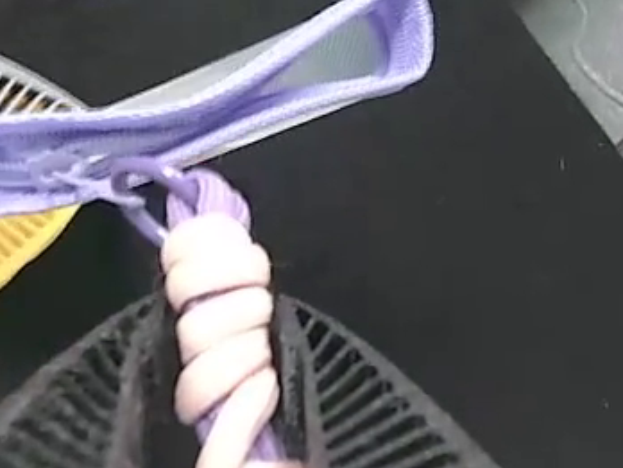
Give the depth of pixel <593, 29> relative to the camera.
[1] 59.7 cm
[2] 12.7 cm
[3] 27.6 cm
1
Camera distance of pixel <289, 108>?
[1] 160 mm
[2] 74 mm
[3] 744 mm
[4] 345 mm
1
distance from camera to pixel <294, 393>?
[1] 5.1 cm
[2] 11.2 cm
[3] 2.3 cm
2
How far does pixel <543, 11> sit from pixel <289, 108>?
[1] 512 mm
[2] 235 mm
1
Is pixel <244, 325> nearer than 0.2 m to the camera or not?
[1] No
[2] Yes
2
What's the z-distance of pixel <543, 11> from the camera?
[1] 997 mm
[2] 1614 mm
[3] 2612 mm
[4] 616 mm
4
